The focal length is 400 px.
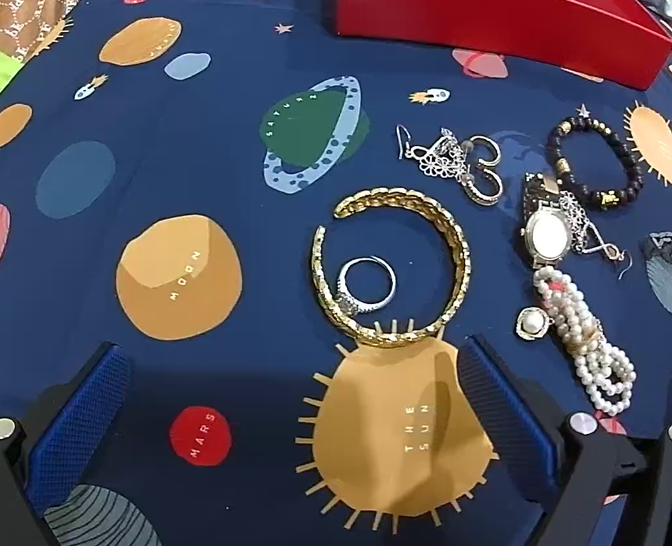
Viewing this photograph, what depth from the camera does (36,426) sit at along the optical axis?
63 millimetres

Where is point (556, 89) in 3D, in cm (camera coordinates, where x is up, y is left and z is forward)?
(10.3, -13.6, 19.5)

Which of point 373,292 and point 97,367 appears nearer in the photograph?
point 97,367

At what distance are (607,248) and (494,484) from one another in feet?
0.372

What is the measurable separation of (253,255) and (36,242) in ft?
0.303

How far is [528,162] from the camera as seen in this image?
0.169 metres

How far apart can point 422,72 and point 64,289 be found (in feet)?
0.637

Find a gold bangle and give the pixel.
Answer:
(458, 249)

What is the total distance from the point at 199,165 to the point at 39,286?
0.082 metres

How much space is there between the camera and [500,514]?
109mm

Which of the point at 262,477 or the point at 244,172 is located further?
the point at 244,172

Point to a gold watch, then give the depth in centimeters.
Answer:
(546, 229), 14.3 centimeters

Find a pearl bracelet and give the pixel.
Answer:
(589, 349)

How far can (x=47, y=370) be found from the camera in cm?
11.1

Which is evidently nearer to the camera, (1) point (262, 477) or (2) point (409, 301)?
(1) point (262, 477)

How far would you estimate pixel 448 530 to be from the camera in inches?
4.18

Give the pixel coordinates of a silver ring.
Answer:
(368, 282)

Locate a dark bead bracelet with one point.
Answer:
[596,158]

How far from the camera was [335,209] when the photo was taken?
14.5 centimetres

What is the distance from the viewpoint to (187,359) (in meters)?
0.121

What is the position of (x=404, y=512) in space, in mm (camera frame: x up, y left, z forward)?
(-75, -23, 108)

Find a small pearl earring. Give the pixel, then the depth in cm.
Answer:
(530,323), 13.3 cm

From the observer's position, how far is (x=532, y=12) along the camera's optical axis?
0.169m
